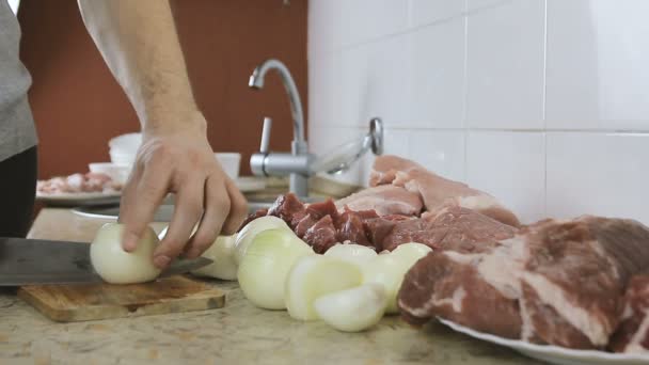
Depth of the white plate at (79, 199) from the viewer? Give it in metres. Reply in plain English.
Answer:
Around 2.30m.
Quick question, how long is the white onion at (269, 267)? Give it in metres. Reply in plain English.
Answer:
About 0.09m.
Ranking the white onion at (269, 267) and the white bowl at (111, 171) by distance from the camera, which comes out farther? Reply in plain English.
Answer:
My answer is the white bowl.
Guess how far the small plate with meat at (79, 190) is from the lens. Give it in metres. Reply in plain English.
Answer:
2.35m from the camera.
